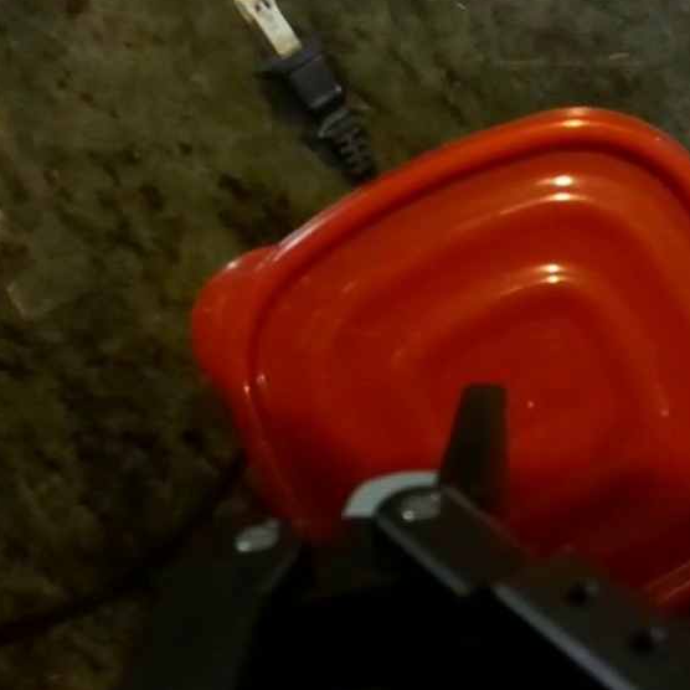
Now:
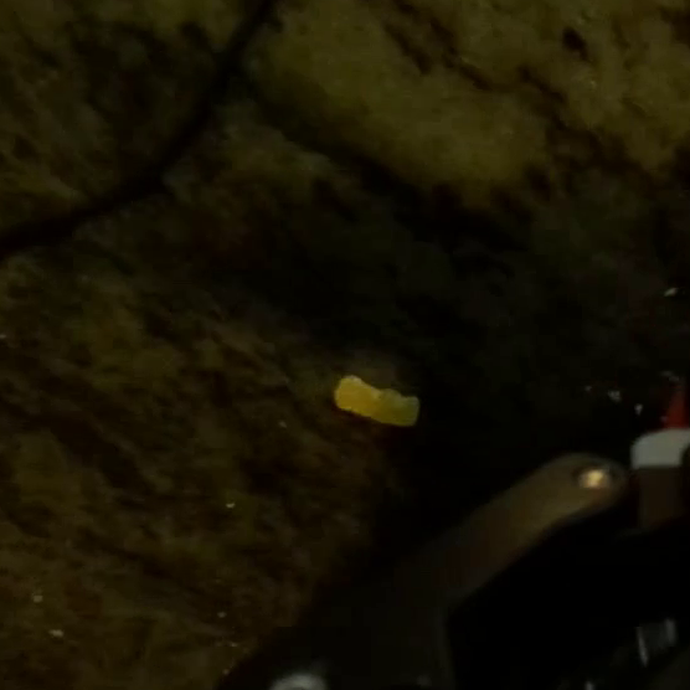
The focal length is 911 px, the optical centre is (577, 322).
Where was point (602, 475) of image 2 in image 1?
on the gripper
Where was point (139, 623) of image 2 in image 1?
out of view
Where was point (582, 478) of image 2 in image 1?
on the gripper
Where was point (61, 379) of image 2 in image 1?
out of view
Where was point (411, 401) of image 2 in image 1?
out of view
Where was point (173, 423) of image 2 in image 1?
out of view
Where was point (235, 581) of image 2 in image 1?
out of view
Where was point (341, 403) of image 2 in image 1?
out of view
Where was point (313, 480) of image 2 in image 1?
out of view
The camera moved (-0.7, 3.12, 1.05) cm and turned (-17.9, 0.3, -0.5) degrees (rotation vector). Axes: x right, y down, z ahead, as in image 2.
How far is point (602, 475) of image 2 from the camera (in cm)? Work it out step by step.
Match in image 1: it moves with the camera, so can't triangulate
Depth ≈ 12.1 cm
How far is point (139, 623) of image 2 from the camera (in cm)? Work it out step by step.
Match in image 1: out of view, so can't triangulate
Depth ≈ 38.1 cm
